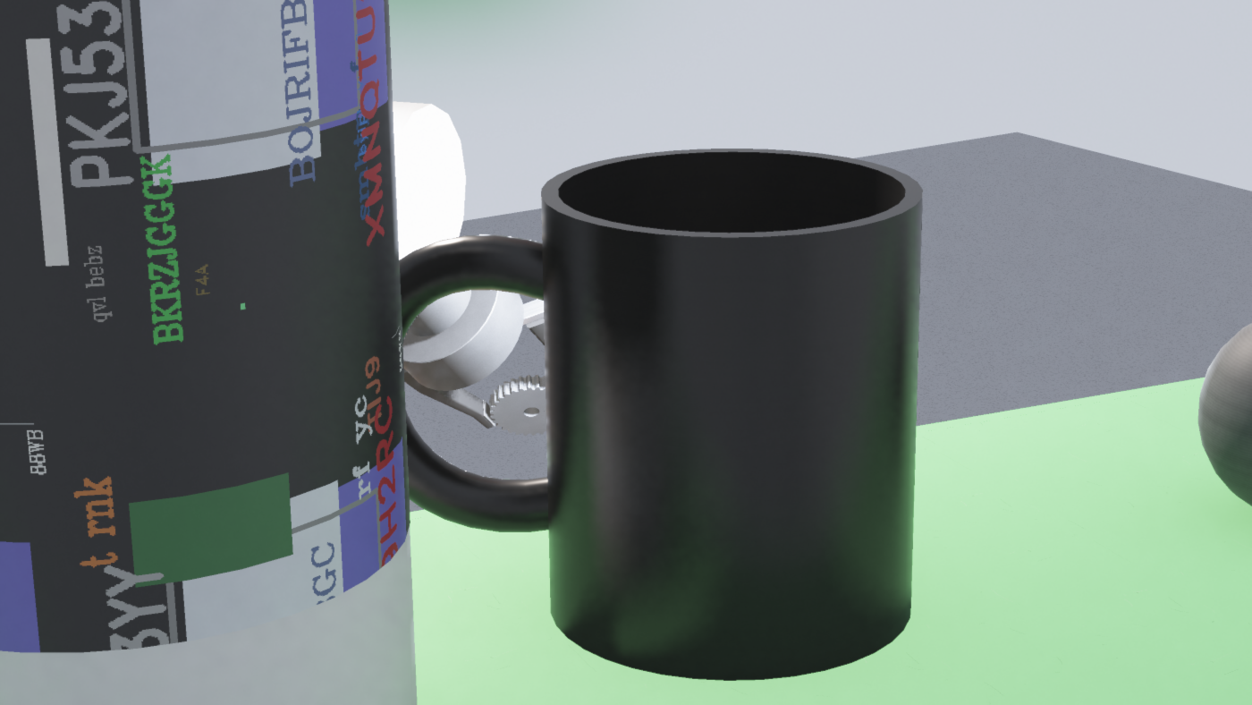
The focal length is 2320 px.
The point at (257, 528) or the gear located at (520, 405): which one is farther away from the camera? The gear located at (520, 405).
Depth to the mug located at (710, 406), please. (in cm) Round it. 38 centimetres.
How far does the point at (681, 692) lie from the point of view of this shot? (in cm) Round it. 39 centimetres.
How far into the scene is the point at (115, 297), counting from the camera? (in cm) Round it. 30 centimetres.
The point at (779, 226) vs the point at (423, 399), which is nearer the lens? The point at (779, 226).
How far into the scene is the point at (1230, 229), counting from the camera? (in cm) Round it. 599 centimetres.
